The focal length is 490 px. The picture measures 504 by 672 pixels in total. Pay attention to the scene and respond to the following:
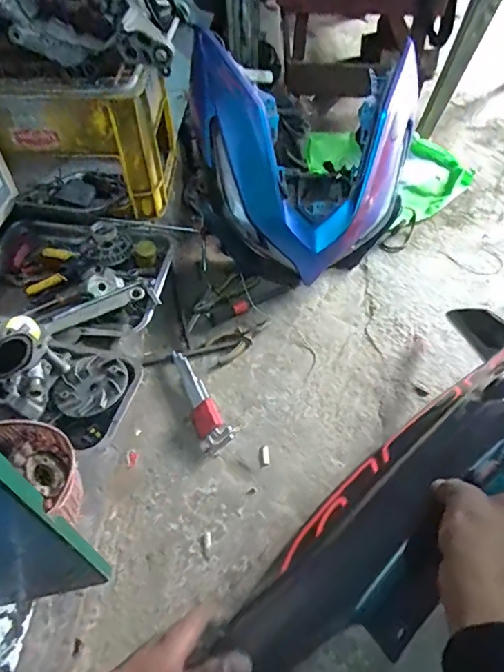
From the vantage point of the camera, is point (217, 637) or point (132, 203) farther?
point (132, 203)

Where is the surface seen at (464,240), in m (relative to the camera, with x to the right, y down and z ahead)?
(0.501, -0.225, 1.164)

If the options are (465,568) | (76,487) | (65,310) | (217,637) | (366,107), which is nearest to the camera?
(465,568)

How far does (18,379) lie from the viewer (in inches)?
27.02

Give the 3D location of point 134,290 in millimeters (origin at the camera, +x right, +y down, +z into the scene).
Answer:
(-204, -80, 861)

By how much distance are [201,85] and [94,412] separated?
62.3 cm

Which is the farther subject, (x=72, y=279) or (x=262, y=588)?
(x=72, y=279)

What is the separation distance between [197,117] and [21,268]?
43.9 cm

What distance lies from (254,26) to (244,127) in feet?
1.576

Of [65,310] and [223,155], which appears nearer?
[65,310]

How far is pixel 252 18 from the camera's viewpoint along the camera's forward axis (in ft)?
3.939

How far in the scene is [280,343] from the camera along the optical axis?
3.197 feet

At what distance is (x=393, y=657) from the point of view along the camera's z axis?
378mm

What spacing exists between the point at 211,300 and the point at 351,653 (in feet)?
2.134

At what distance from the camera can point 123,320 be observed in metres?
0.850

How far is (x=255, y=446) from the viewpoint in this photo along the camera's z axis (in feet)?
2.773

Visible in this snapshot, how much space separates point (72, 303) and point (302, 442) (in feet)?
1.517

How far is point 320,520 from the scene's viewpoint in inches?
18.61

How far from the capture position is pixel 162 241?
0.962m

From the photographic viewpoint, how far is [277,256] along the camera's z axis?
3.404 ft

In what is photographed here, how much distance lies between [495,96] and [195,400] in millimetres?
1416

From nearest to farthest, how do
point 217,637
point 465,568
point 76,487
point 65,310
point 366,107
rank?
point 465,568, point 217,637, point 76,487, point 65,310, point 366,107

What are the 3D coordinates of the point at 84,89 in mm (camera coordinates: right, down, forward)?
(-283, -417, 835)
